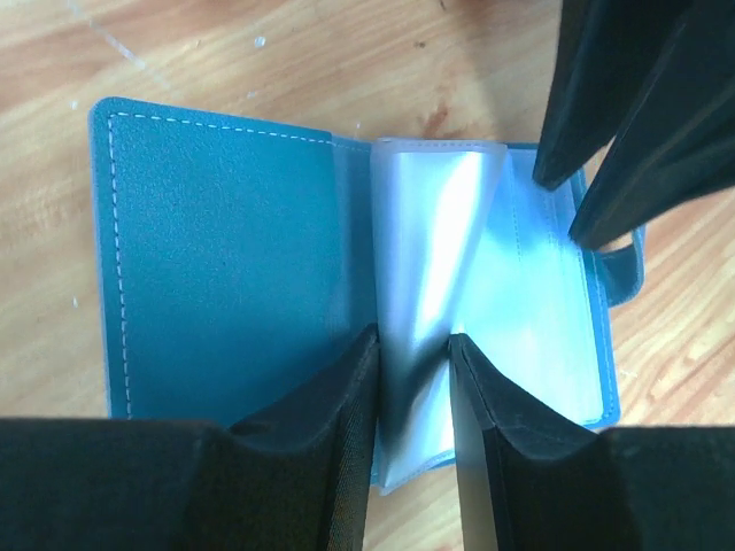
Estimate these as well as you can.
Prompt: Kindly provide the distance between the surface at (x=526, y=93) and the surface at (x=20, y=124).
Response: Roughly 15.4 cm.

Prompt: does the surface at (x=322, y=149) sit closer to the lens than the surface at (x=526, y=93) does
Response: Yes.

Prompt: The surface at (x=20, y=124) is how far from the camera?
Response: Roughly 13.5 cm.

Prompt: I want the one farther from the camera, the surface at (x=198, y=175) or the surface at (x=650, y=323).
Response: The surface at (x=650, y=323).

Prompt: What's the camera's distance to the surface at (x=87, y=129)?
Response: Roughly 13.8 cm.

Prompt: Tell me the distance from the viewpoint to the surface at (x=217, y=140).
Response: Roughly 14.3 cm.

